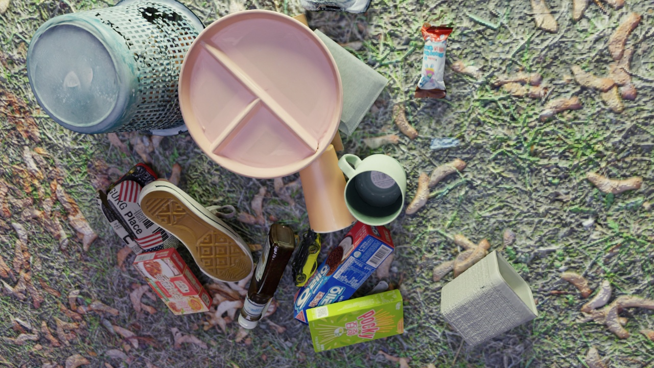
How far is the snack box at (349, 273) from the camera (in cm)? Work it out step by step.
Edge pixels: (384, 226), (297, 320)
True span ~ 21.1 cm
Span in the image = sqrt((384 - 297)**2 + (320 - 226)**2) = 128 px
Focal length ~ 470 px
Distance from the camera = focal length * true span / span in the image = 470 * 21.1 / 128 = 77.5 cm
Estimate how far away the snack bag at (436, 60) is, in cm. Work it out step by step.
Edge pixels: (437, 26), (429, 97)
True span ~ 10.1 cm
Span in the image = sqrt((437 - 429)**2 + (97 - 26)**2) = 71 px
Distance from the camera = focal length * true span / span in the image = 470 * 10.1 / 71 = 66.9 cm
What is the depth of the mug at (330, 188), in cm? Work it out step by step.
Edge pixels: (328, 145), (348, 226)
True span ~ 12.9 cm
Span in the image = sqrt((348 - 328)**2 + (226 - 145)**2) = 83 px
Distance from the camera = focal length * true span / span in the image = 470 * 12.9 / 83 = 73.0 cm
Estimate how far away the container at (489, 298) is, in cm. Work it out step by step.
Edge pixels: (453, 327), (522, 278)
True span ~ 13.1 cm
Span in the image = sqrt((522 - 453)**2 + (327 - 278)**2) = 85 px
Distance from the camera = focal length * true span / span in the image = 470 * 13.1 / 85 = 72.4 cm
